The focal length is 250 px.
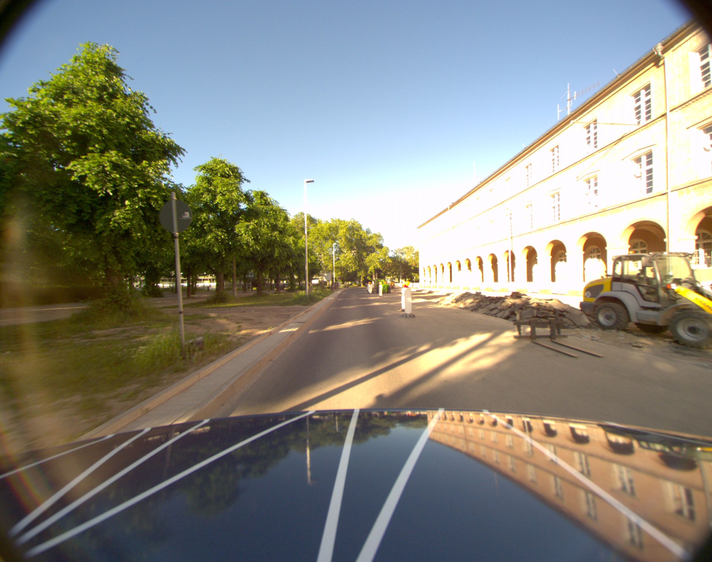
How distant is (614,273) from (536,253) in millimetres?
22699

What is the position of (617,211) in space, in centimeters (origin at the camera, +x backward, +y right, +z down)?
(-1568, 1633, -456)

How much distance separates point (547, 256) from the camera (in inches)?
862

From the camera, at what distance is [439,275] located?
4637cm

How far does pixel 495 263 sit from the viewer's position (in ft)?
113

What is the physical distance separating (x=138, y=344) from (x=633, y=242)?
28.1 meters

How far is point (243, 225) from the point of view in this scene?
15873mm

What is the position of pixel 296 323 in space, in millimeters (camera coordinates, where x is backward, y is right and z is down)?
(-9355, -2285, 1496)

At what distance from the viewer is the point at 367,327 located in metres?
9.12

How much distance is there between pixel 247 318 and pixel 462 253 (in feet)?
112

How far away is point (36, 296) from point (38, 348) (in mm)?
25168

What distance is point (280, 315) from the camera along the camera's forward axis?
1132 cm

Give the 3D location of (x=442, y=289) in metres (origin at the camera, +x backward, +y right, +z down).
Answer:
(-42.43, 14.45, 0.91)

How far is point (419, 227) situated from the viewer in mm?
55321

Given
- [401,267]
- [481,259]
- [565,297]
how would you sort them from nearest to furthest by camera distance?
[565,297]
[481,259]
[401,267]

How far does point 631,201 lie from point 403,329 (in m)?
17.7

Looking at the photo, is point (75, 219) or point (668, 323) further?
point (75, 219)

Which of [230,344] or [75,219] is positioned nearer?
[230,344]

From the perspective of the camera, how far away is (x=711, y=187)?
11.6 m

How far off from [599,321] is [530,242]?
61.0 ft

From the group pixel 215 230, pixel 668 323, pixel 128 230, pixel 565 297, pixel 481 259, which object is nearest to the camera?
pixel 668 323

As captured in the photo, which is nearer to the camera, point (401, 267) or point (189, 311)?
point (189, 311)

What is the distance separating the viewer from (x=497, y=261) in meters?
34.1
